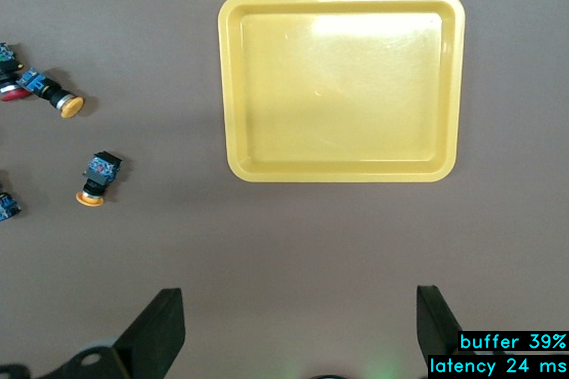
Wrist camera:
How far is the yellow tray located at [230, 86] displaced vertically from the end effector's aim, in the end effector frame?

up: 10.3 centimeters

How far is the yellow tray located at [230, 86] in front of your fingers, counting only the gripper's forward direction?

41.2 centimeters

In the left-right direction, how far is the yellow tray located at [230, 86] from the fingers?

left: 12.1 centimeters

